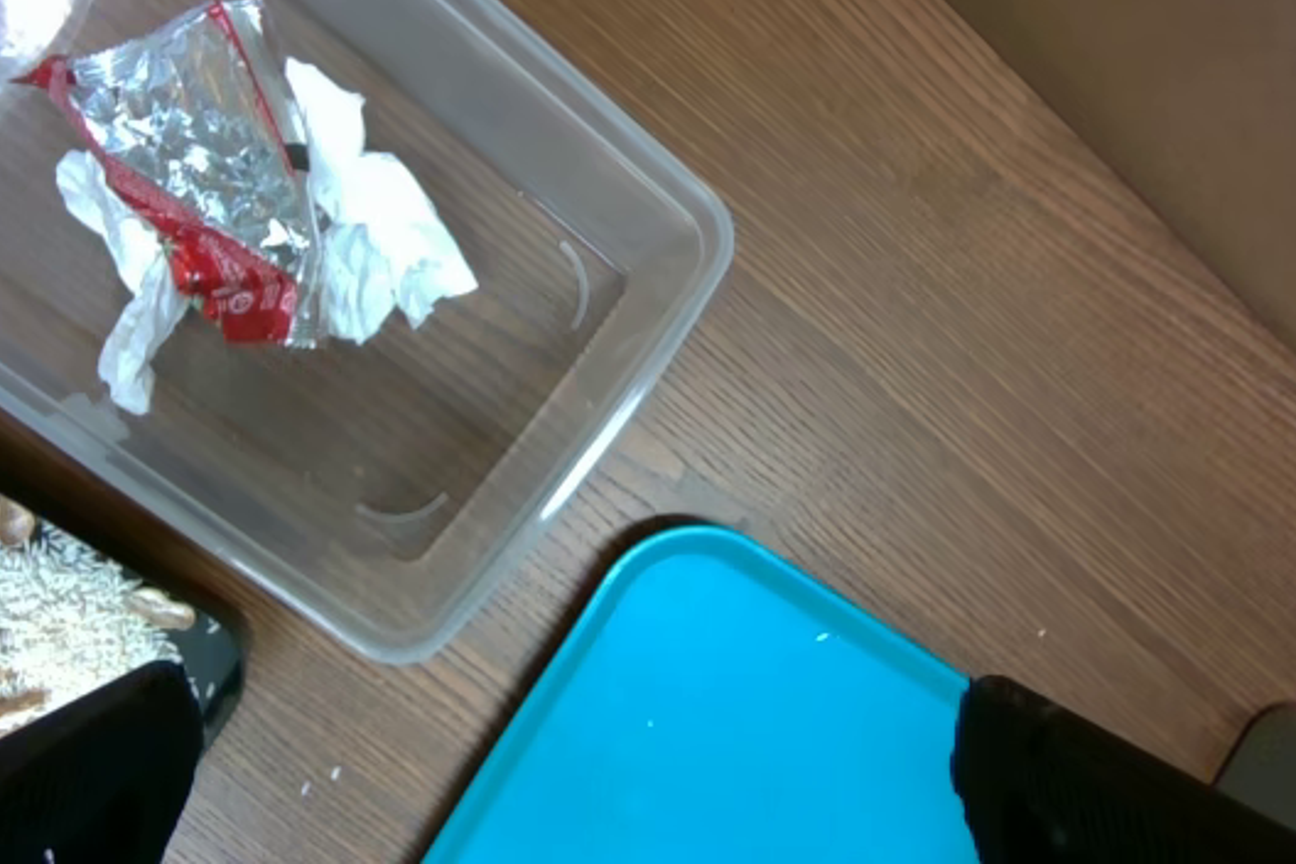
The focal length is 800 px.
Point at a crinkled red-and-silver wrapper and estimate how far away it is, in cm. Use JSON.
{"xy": [175, 101], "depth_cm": 27.1}
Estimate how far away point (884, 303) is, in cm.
38.0
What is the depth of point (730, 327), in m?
0.367
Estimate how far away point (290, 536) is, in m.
0.335
